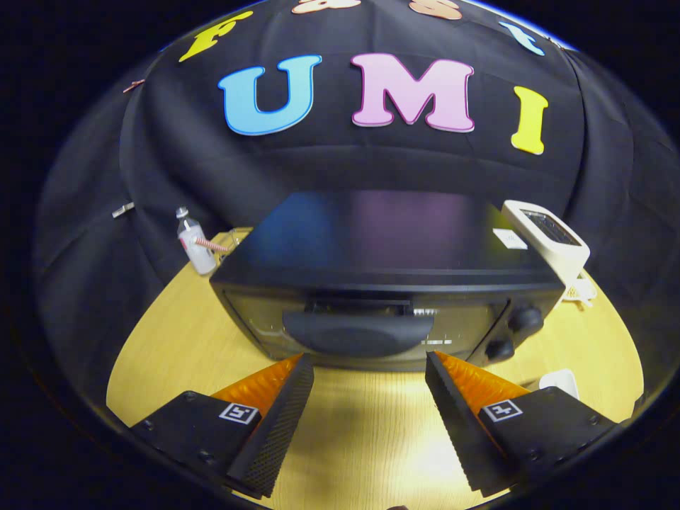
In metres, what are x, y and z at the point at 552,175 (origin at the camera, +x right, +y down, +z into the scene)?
(0.792, -0.372, 0.547)

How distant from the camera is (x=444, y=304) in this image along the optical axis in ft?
0.507

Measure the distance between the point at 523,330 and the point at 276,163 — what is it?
75.5cm

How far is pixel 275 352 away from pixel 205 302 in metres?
0.251

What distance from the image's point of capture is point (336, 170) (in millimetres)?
672

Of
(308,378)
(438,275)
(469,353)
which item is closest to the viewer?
(308,378)

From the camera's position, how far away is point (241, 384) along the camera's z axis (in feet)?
0.318

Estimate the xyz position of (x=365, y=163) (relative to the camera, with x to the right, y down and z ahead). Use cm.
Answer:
(7.1, -31.7, 65.0)

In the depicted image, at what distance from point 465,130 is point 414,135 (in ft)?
0.550

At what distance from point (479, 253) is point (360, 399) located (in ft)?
0.773

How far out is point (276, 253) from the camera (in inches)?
8.04

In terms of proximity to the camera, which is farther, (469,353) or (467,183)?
(467,183)

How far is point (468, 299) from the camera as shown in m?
0.148

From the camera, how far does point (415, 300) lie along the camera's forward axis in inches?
6.10

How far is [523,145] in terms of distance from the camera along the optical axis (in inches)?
20.23

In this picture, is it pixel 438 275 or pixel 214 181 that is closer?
pixel 438 275

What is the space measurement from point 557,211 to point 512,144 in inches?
16.41

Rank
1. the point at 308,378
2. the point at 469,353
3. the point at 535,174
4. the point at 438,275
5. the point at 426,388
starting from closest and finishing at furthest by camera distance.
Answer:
the point at 308,378, the point at 438,275, the point at 469,353, the point at 426,388, the point at 535,174

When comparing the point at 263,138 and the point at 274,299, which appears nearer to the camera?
the point at 274,299

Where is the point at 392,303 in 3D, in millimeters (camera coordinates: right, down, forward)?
(36, 39, 158)

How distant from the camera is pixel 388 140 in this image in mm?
599

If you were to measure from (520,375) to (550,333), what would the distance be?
0.388 feet

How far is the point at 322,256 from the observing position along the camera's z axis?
19.3 cm
